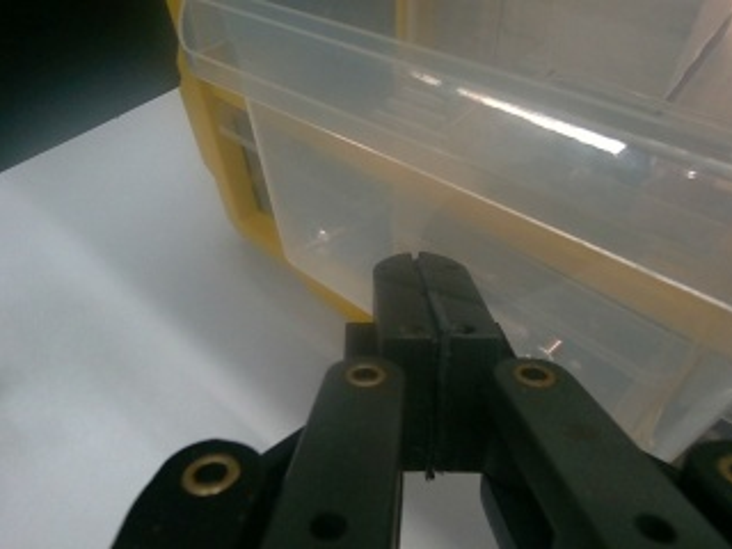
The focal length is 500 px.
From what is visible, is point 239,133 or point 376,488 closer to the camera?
point 376,488

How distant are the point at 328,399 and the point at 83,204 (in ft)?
1.211

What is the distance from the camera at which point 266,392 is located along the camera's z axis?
26.3 centimetres

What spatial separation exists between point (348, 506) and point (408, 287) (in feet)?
0.215

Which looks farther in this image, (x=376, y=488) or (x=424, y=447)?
(x=424, y=447)

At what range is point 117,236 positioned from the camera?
13.62 inches

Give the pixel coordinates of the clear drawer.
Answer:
(524,172)

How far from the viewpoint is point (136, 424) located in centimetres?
25.5

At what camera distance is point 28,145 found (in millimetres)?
426

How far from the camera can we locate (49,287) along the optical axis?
31.8cm

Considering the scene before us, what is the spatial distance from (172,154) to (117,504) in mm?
274

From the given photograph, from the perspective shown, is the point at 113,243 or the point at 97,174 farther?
the point at 97,174

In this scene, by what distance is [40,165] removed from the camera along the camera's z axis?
40.4 cm

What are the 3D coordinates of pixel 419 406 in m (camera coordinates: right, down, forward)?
(0.009, 0.022, 0.085)

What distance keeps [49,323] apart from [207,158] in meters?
0.138

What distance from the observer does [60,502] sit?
23.1cm

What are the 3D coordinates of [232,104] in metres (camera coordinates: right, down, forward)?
(-0.068, -0.086, 0.251)

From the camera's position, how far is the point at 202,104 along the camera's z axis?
257 mm
